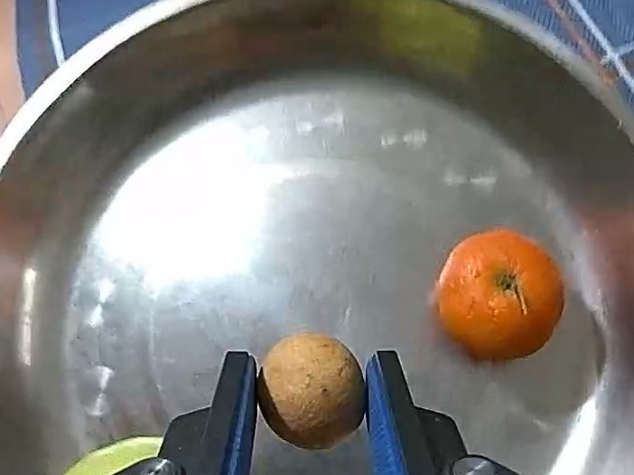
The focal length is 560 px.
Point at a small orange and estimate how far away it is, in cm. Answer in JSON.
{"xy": [499, 292], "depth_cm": 13.8}
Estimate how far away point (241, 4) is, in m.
0.181
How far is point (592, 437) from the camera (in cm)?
14.2
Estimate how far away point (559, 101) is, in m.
0.161
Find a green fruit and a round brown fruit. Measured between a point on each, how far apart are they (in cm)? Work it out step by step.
Green fruit: pixel (114, 451), depth ≈ 13.5 cm
Round brown fruit: pixel (309, 381), depth ≈ 11.5 cm
Difference across the image ≈ 5.9 cm
Depth difference = 13.5 − 11.5 = 2.0 cm
Straight-line distance = √(difference across the image² + depth difference²) = √(5.9² + 2.0²) = 6.2 cm
